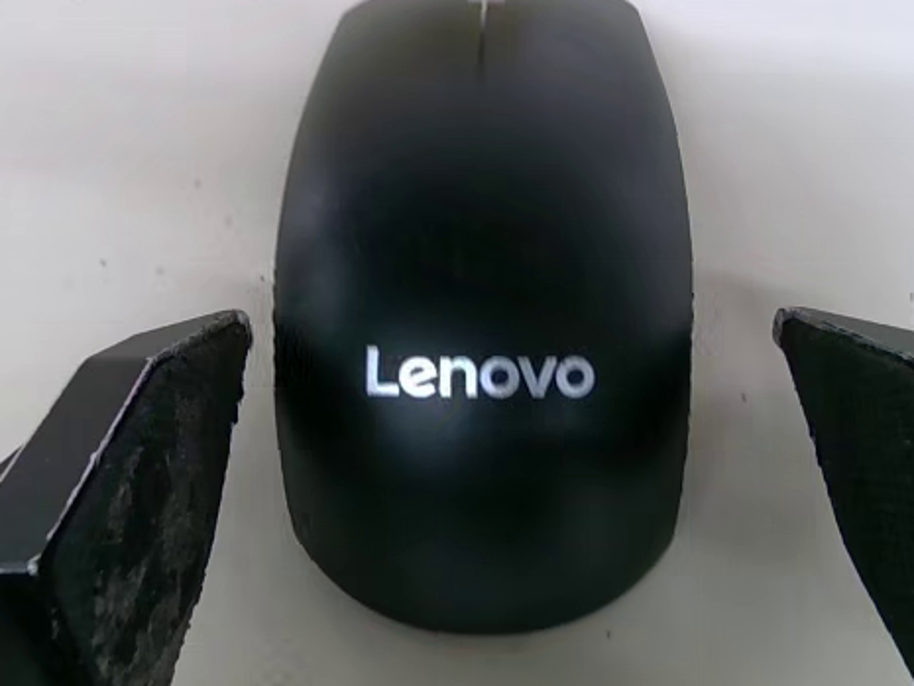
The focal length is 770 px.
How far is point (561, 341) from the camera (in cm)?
8.9
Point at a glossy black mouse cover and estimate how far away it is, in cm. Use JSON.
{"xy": [486, 352], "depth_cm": 8.8}
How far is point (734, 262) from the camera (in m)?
0.110
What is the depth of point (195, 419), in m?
0.083
